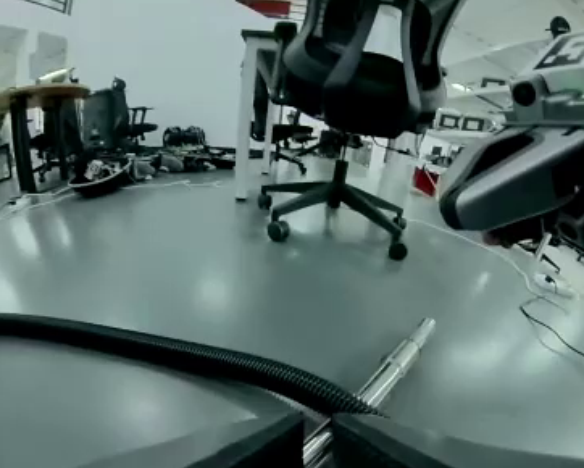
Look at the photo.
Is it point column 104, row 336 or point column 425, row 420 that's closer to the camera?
point column 425, row 420
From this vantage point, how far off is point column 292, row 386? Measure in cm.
25.0
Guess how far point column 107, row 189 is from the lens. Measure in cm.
132.3
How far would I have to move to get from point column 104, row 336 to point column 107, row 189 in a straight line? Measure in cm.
135.3
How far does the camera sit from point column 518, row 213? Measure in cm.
10.7
